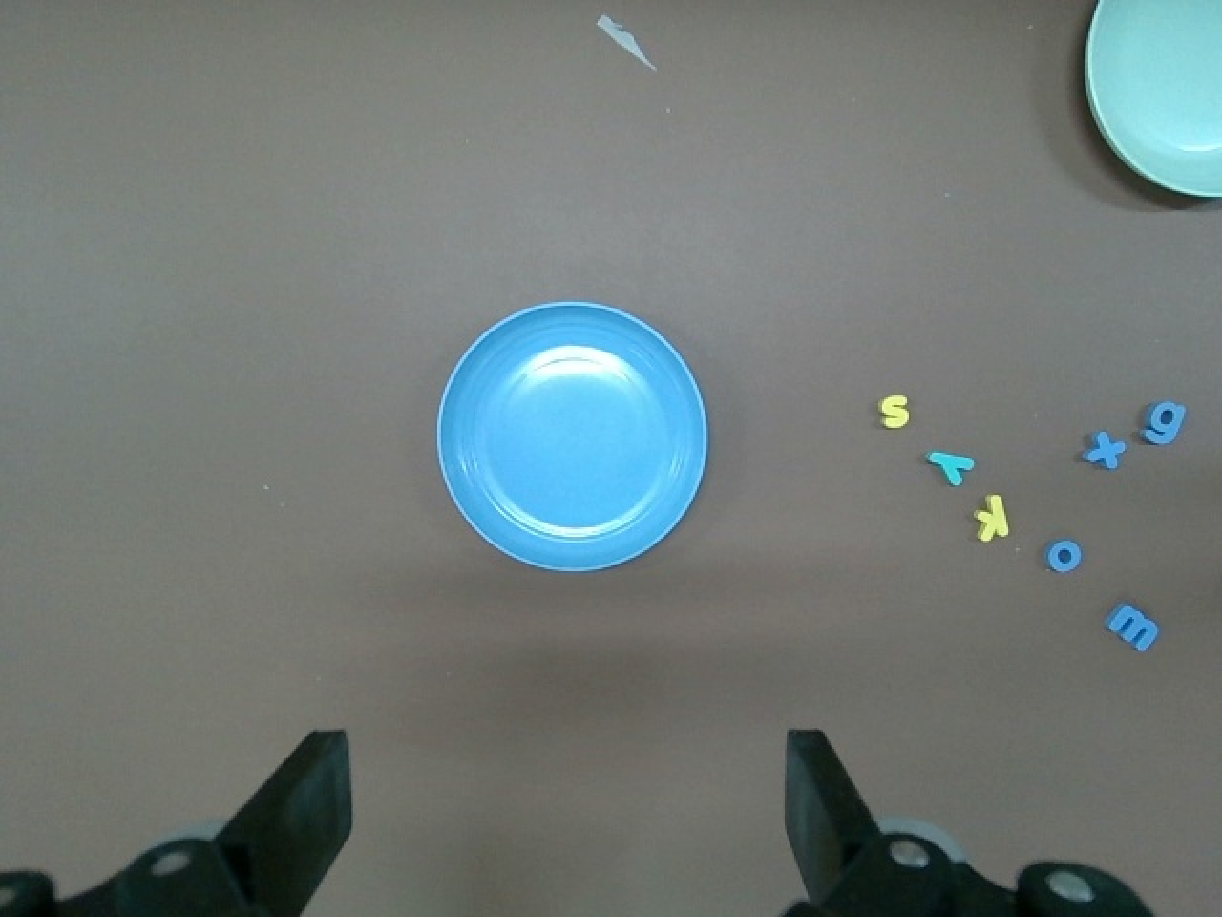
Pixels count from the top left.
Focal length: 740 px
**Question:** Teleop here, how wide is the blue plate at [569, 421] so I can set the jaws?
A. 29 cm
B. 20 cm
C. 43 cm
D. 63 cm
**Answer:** B.

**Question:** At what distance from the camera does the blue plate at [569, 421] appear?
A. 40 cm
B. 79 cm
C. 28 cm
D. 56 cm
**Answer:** D.

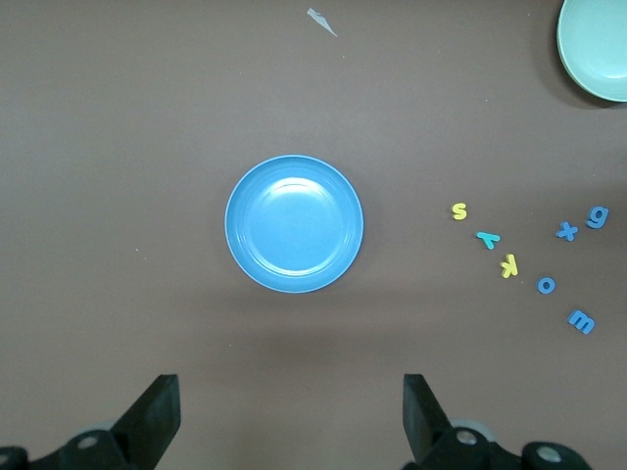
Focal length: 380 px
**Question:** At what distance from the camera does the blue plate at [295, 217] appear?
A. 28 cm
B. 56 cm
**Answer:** B.

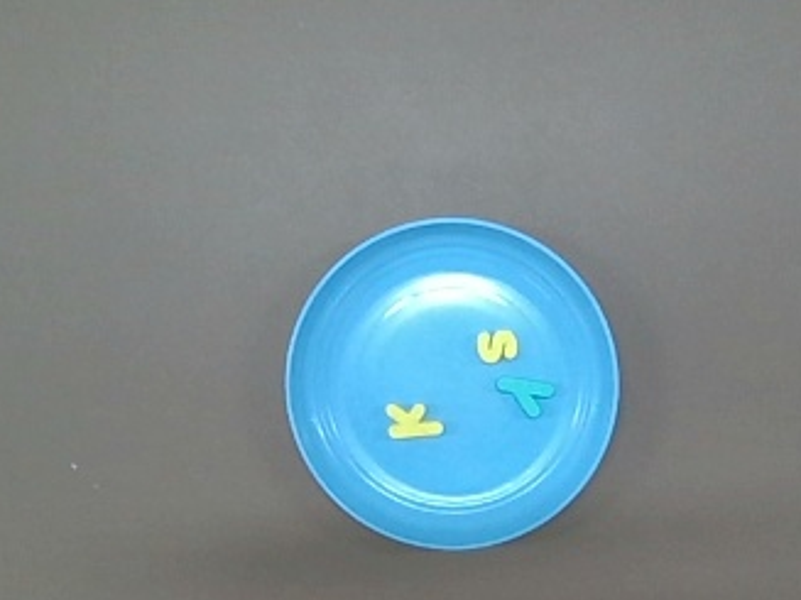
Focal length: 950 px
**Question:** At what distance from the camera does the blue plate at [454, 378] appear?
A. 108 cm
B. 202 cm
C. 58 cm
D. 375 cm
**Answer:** C.

